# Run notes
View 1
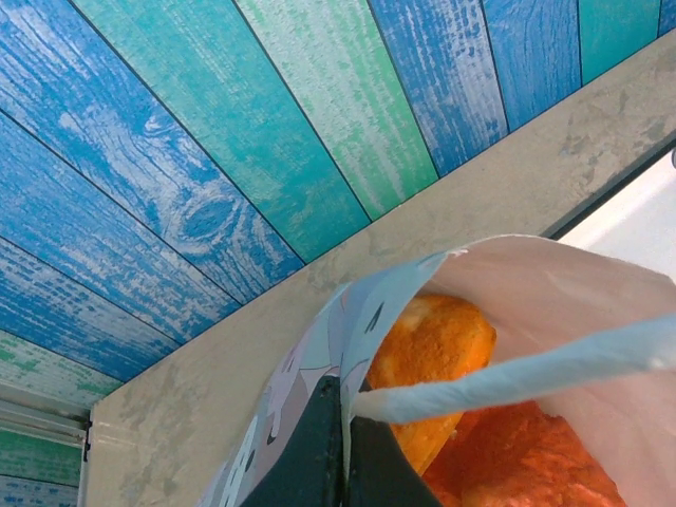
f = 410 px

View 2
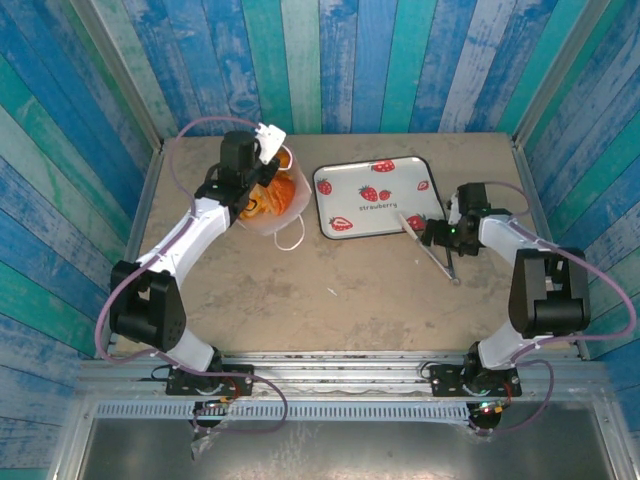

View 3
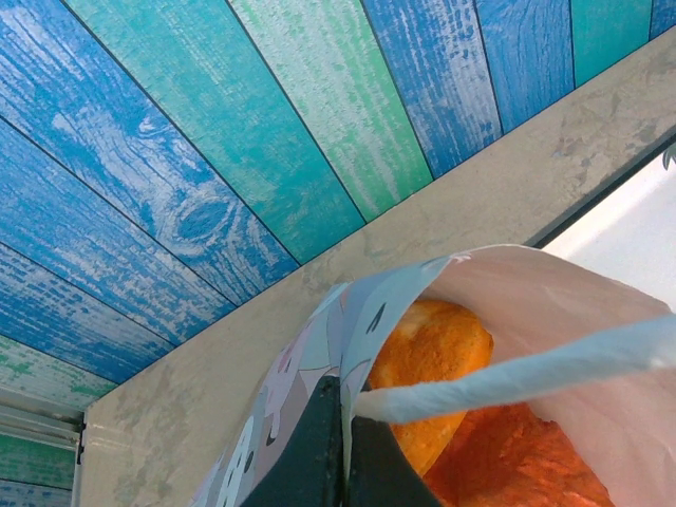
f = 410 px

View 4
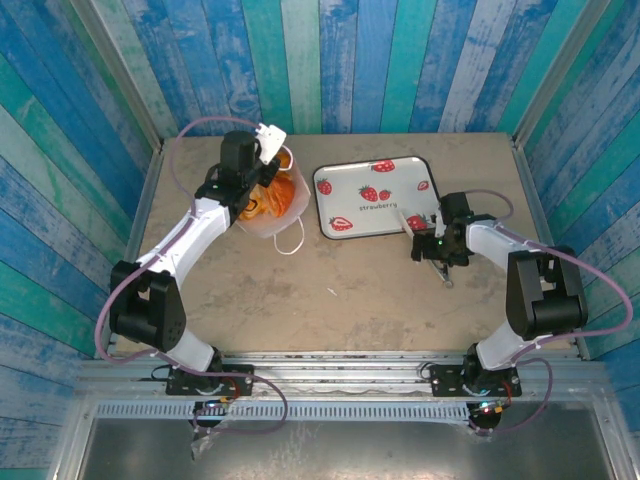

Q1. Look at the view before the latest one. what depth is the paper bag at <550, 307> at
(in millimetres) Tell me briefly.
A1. Approximately 149mm.

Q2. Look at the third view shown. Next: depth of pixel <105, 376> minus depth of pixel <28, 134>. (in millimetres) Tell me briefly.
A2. The gap is 191mm.

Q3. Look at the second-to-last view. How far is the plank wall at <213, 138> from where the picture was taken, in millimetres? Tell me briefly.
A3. I'd estimate 373mm.

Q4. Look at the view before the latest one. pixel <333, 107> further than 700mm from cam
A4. no

